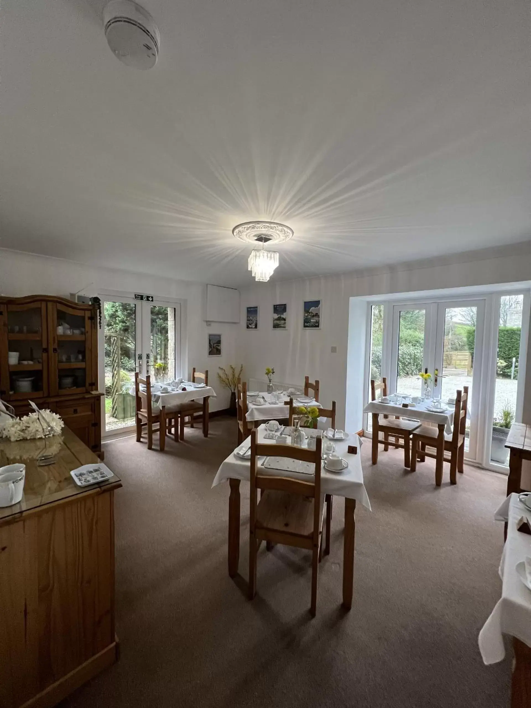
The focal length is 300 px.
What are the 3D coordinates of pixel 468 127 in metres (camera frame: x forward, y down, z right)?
(1.26, -0.95, 0.85)

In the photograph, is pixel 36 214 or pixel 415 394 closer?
pixel 36 214

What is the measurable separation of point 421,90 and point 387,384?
378cm

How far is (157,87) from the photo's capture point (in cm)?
110

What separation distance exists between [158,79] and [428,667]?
2.74 meters

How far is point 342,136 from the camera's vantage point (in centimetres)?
133

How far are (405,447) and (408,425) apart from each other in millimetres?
265

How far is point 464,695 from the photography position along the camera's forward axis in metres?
1.31

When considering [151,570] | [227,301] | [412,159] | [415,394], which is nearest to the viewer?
[412,159]

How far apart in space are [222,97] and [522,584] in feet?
6.92

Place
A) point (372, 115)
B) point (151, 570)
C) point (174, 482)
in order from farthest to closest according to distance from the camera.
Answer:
point (174, 482), point (151, 570), point (372, 115)

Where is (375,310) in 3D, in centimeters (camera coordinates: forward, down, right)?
(452, -65, 166)

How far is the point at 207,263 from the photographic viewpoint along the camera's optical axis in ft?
12.4

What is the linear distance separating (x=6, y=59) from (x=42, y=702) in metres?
2.39

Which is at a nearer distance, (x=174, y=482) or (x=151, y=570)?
(x=151, y=570)

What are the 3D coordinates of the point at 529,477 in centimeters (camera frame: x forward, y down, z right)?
(266, 110, 235)

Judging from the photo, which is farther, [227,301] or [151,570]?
[227,301]

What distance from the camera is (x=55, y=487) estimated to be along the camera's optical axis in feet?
4.37

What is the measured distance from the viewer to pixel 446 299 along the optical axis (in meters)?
3.79

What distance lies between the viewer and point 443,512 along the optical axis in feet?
8.79

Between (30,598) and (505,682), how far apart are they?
82.3 inches

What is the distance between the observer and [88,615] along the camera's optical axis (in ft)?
4.34

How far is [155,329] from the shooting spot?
15.7 ft
